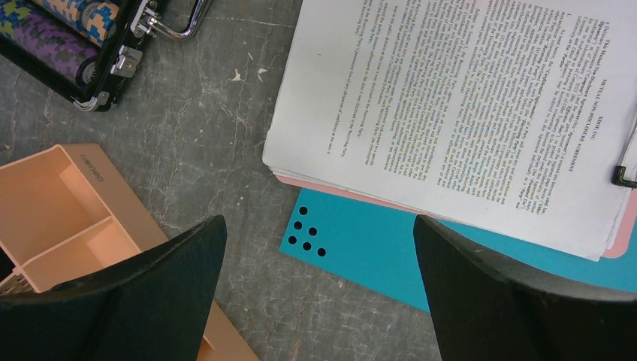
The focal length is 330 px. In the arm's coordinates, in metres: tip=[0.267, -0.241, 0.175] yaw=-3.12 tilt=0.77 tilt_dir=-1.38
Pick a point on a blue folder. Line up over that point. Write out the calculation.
Blue folder: at (348, 236)
Spot straight below the gripper: (347, 182)
Offset right in the image ≈ 0.000 m
Offset up in the image ≈ -0.051 m
Image right, in the arm's axes = (cos(yaw), sin(yaw)) = (cos(-3.12), sin(-3.12)) = (-1.000, -0.022)
Image up, in the arm's axes = (-sin(yaw), cos(yaw)) = (0.022, -1.000)
Move = offset right × image right + offset up × image up = 0.000 × (-1.000, -0.022) + (-0.051) × (0.022, -1.000) = (-0.001, 0.051) m
Goal = tip + move = (0.267, -0.241) + (-0.001, 0.051) = (0.266, -0.190) m
Distance to move = √((-0.001)² + 0.051²) = 0.051 m
Lined up to begin with (within 0.02 m)? 0.051 ≥ 0.02, so no
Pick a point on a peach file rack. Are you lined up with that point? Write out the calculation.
Peach file rack: at (69, 203)
Spot straight below the gripper: (347, 182)
Offset right in the image ≈ -0.294 m
Offset up in the image ≈ -0.026 m
Image right, in the arm's axes = (cos(yaw), sin(yaw)) = (cos(-3.12), sin(-3.12)) = (-1.000, -0.022)
Image up, in the arm's axes = (-sin(yaw), cos(yaw)) = (0.022, -1.000)
Move = offset right × image right + offset up × image up = -0.294 × (-1.000, -0.022) + (-0.026) × (0.022, -1.000) = (0.293, 0.032) m
Goal = tip + move = (0.267, -0.241) + (0.293, 0.032) = (0.560, -0.209) m
Distance to move = √(0.293² + 0.032²) = 0.295 m
Lined up (within 0.02 m)? 0.295 ≥ 0.02, so no
